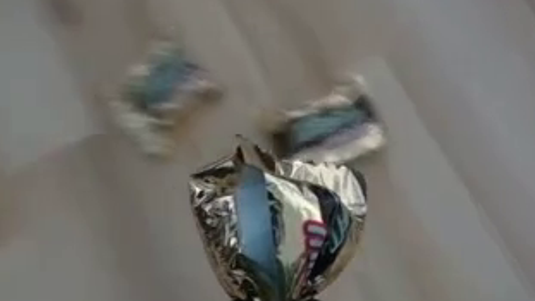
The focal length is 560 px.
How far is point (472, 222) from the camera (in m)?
0.214
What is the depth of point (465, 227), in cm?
21.4
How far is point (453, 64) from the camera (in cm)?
22.9
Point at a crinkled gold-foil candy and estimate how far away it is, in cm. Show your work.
Pixel: (277, 207)
Endpoints: (192, 212), (353, 250)
Size in the image = √((353 - 192)² + (250 - 212)²) = 165 px
Actual size ≈ 3.1 cm
Depth = focal length × actual size / size in the image = 560 × 3.1 / 165 = 10.5 cm
